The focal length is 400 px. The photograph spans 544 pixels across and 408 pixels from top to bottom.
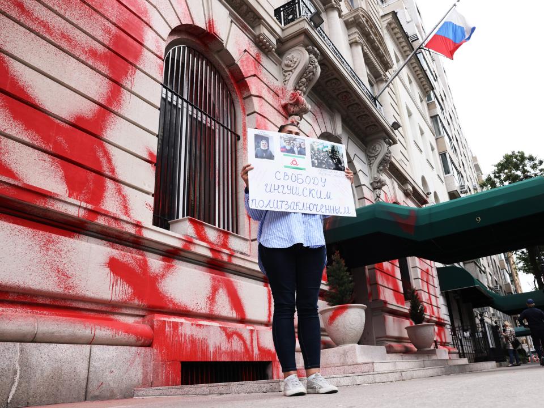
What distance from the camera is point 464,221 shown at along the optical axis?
800 centimetres

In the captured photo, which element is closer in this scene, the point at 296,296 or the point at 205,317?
the point at 296,296

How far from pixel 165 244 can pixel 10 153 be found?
1.87 metres

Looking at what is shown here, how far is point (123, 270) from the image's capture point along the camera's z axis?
436cm

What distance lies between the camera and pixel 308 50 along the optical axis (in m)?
9.31

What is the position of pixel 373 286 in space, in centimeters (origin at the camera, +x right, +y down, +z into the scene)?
(293, 239, 1166)

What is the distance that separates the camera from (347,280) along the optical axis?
24.4 feet

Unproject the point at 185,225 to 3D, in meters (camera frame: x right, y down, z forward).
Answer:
(-1.23, 0.31, 5.71)

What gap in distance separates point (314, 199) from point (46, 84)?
3160 mm

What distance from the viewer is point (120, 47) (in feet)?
17.7

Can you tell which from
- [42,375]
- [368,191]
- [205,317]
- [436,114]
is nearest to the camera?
[42,375]

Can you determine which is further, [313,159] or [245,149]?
[245,149]

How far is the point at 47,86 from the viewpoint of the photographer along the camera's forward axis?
436 centimetres

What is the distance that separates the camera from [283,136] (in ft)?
12.7

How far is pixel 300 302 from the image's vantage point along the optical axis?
132 inches

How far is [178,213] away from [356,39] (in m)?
12.6

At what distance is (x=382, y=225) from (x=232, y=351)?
4354 mm

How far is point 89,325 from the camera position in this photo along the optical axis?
3.72 meters

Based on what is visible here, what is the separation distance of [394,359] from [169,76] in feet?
22.2

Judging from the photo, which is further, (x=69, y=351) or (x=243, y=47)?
(x=243, y=47)

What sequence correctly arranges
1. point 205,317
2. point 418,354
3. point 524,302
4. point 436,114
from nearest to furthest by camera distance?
point 205,317
point 418,354
point 524,302
point 436,114

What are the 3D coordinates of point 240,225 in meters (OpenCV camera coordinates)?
(-0.57, 0.39, 7.31)

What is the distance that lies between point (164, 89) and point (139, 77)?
2.98 feet
